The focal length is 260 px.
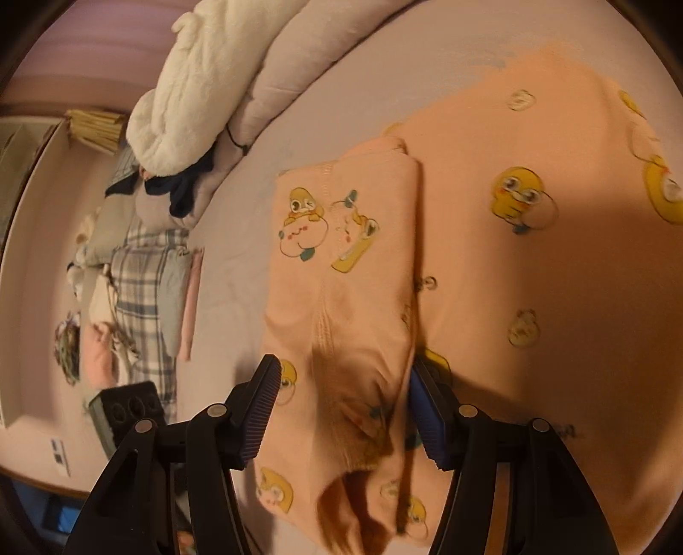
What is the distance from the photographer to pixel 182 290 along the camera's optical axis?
1.334 feet

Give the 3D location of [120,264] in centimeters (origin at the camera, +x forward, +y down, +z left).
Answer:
(54.8, -7.5, 62.2)

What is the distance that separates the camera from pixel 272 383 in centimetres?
10.3

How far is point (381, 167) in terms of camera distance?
0.11m

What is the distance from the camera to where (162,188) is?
15.64 inches

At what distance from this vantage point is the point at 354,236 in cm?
12.3

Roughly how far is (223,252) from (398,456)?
1.029 feet

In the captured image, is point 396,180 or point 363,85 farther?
point 363,85

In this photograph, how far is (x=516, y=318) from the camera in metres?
0.08

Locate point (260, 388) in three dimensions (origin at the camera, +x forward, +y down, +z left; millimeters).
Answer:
(90, 37, 29)

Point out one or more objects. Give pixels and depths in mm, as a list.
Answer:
- white fluffy blanket (192, 90): 203 mm
- plaid cloth (145, 273): 548 mm
- garment (342, 265): 125 mm

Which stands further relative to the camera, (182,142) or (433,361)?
(182,142)

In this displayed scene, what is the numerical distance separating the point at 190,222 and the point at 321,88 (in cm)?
47.4

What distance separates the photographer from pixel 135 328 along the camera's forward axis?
523 millimetres

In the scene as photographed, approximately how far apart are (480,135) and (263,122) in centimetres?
30.1

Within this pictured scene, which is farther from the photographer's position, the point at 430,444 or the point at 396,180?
the point at 396,180

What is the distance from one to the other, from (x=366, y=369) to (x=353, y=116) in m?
0.16

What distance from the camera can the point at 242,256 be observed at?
0.851 feet
